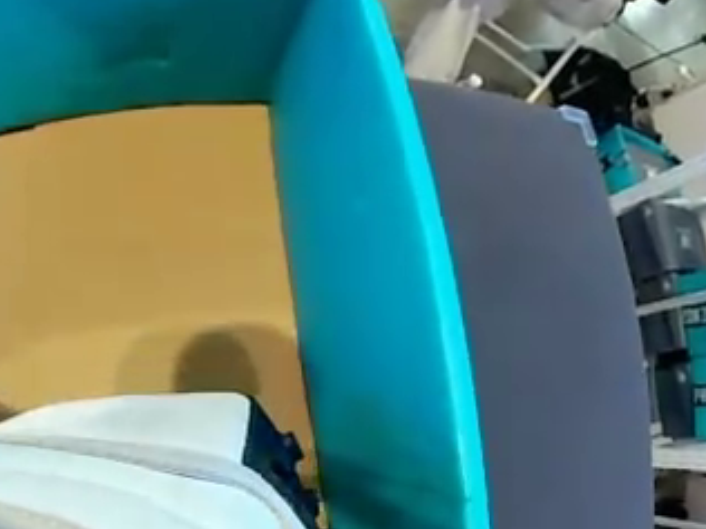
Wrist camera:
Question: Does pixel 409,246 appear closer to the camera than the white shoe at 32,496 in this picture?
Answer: Nope

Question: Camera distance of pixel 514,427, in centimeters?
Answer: Roughly 29.3 centimeters.

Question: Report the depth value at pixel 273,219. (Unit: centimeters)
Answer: It's roughly 26.8 centimeters from the lens.

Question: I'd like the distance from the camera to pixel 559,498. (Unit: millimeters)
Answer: Depth: 291 millimeters.

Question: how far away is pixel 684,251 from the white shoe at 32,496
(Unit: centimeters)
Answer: The distance is about 154.7 centimeters.

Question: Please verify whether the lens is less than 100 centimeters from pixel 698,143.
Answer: Nope

